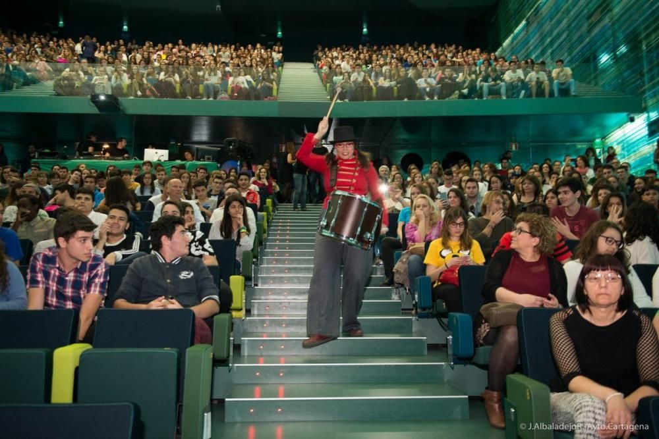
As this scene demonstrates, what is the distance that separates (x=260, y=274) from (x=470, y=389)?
3.23m

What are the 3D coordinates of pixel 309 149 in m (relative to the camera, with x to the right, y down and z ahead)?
(-0.14, -0.50, 4.43)

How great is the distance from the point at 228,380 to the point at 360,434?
1071 mm

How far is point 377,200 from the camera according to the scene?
450cm

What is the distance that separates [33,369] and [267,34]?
24300 mm

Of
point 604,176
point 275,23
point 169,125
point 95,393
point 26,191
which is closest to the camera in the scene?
point 95,393

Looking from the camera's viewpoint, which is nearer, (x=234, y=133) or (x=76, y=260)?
(x=76, y=260)

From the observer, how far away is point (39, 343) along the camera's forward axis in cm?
300

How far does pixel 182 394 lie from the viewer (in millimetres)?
2941

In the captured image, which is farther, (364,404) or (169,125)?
(169,125)

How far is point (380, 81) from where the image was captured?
1489 cm

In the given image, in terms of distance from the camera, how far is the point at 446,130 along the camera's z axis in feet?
54.3

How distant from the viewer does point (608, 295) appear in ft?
8.96

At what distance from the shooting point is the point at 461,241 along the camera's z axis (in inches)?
196

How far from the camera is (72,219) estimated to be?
3.66m

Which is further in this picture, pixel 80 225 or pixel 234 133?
pixel 234 133

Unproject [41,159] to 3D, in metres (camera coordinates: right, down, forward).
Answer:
(-5.62, -1.17, 12.21)

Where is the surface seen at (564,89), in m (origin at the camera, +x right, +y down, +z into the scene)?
(5.47, -3.02, 14.53)

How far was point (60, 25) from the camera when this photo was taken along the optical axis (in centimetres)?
2444

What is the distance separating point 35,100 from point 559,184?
13051 millimetres

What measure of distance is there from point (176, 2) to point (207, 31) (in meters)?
2.16

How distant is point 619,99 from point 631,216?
10283mm

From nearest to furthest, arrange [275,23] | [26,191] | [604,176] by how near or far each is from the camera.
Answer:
[26,191]
[604,176]
[275,23]
